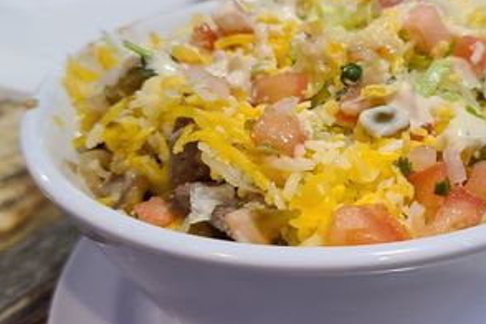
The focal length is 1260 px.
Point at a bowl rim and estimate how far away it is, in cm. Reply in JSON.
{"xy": [328, 255], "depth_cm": 30.9}
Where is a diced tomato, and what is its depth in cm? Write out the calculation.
Pixel: (364, 225)
Endpoints: (331, 225), (405, 228)
Size in pixels = √((405 - 331)² + (228 - 225)²) = 74 px
Actual size ≈ 1.9 cm
Distance = focal length · actual size / size in pixels = 1260 · 1.9 / 74 = 32.4 cm
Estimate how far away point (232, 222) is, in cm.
33.6
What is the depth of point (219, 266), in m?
0.314
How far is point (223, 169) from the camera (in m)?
0.343
